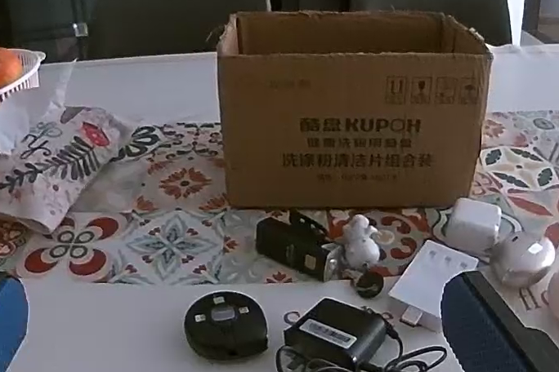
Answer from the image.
1. To pick up the black gadget at pixel 223,324, how wide is it across?
Options: 53 mm | 25 mm | 114 mm
53 mm
2. Tell me: the black gadget at pixel 223,324 or the brown cardboard box at pixel 342,110, which is nearer the camera?
Options: the black gadget | the brown cardboard box
the black gadget
